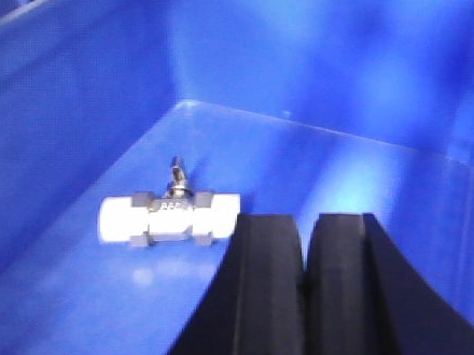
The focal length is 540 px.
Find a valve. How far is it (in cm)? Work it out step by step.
Pixel: (143, 219)
Endpoints: (102, 202), (240, 200)
Span in pixels = √((240 - 102)² + (202 - 200)²) = 138 px
Actual span ≈ 9.6 cm
Depth = focal length × actual span / span in pixels = 540 × 9.6 / 138 = 37.6 cm
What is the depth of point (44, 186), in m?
0.39
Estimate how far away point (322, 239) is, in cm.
10.5
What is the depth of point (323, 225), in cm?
10.9
